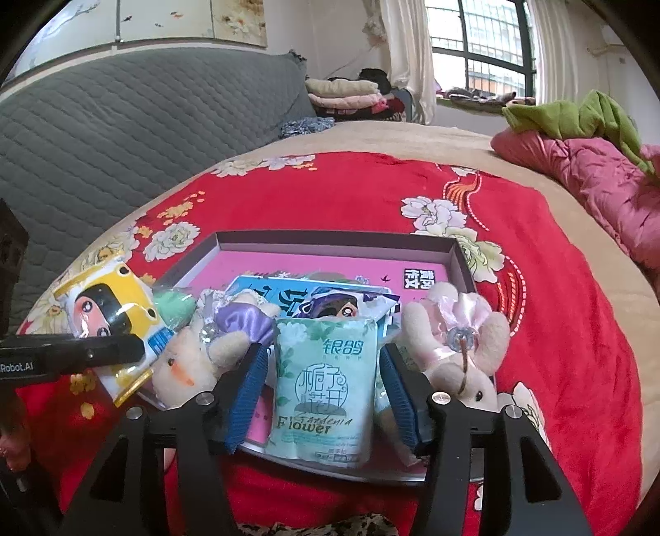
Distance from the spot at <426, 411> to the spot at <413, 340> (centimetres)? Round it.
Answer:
6 centimetres
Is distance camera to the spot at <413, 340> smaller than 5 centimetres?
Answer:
No
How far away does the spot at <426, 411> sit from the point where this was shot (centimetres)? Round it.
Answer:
7 centimetres
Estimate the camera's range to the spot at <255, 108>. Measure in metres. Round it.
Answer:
0.96 metres
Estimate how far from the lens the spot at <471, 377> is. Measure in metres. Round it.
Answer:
0.09 metres
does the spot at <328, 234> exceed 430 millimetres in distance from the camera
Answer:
No
